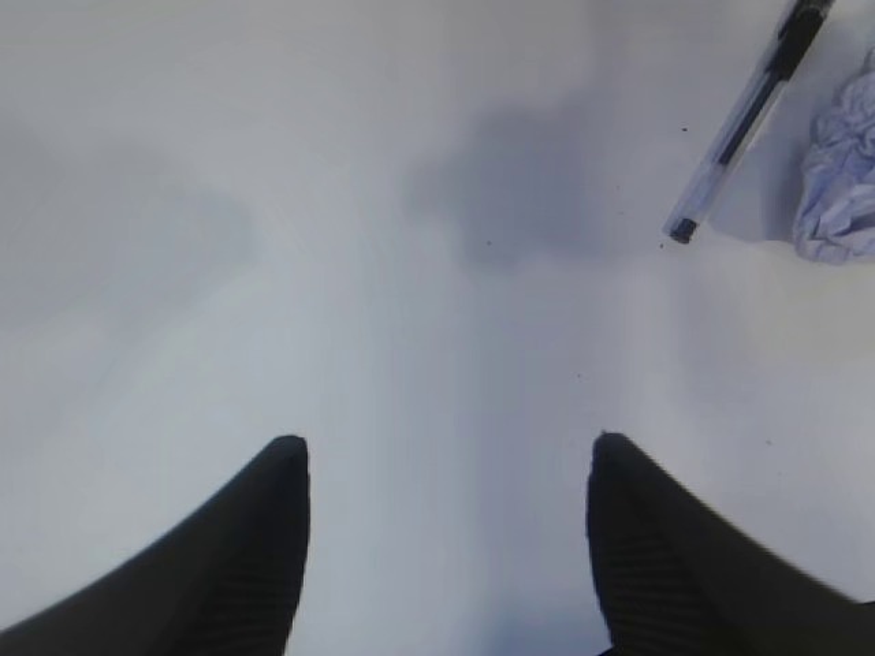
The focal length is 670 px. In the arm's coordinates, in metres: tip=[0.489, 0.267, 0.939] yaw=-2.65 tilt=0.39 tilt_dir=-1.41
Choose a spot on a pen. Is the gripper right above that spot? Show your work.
Pen: pixel (697, 205)
Where the gripper would land: (395, 380)
Offset right in the image ≈ 0.132 m
Offset up in the image ≈ 0.075 m
Image right, in the arm's axes = (cos(yaw), sin(yaw)) = (cos(-2.65), sin(-2.65)) = (-0.882, -0.472)
Image up, in the arm's axes = (-sin(yaw), cos(yaw)) = (0.472, -0.882)
Move = offset right * image right + offset up * image up = 0.132 * (-0.882, -0.472) + 0.075 * (0.472, -0.882) = (-0.081, -0.128) m
Goal = tip + move = (0.489, 0.267) + (-0.081, -0.128) = (0.408, 0.139) m
Length of the move = sqrt((-0.081)^2 + (-0.128)^2) = 0.151 m
Lined up (within 0.02 m)? 0.151 >= 0.02, so no
